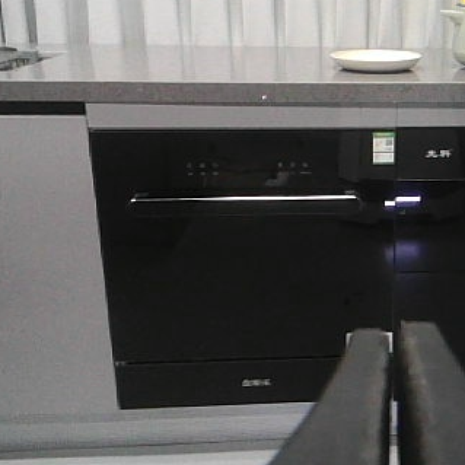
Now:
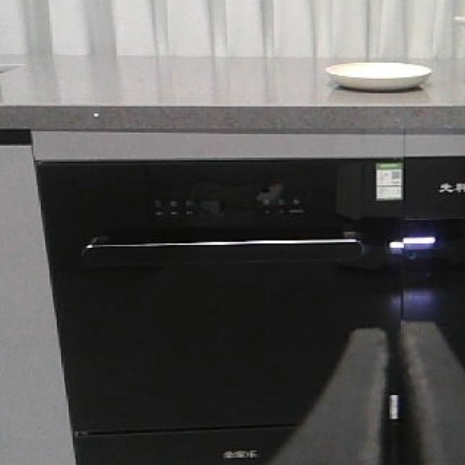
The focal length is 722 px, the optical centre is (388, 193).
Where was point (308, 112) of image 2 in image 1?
[315, 89]
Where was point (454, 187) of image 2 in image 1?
[438, 153]
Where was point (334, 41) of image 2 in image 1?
[338, 30]
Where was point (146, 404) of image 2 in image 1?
[177, 337]
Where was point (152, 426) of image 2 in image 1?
[182, 357]
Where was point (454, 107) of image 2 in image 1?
[438, 84]
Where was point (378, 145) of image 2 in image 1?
[374, 116]
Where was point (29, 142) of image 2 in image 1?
[84, 112]
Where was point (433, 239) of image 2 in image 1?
[420, 198]
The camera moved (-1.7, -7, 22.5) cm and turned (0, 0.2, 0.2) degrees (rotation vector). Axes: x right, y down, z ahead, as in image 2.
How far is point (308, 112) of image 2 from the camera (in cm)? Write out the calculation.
Match in image 1: (315, 89)
Lens distortion: small
With the camera's turn undone = (315, 89) rotated by (0, -0.2, -0.2) degrees = (312, 89)
Disparity in y = 89 − 112 = -23 px
Pixels from centre = 89 − 193 = -104 px
Depth = (focal length × move down − pixels from centre × move ahead) ÷ disparity = (722 × (-7) − (-104) × 22.5) ÷ (-23) = (-5054 − (-2340)) ÷ (-23) = -2714 ÷ (-23) = 118.0 cm
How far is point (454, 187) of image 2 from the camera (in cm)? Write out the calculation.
Match in image 1: (438, 153)
Lens distortion: small
With the camera's turn undone = (438, 153) rotated by (0, -0.2, -0.2) degrees = (435, 153)
Disparity in y = 153 − 187 = -34 px
Pixels from centre = 153 − 193 = -40 px
Depth = (focal length × move down − pixels from centre × move ahead) ÷ disparity = (722 × (-7) − (-40) × 22.5) ÷ (-34) = (-5054 − (-900)) ÷ (-34) = -4154 ÷ (-34) = 122.2 cm
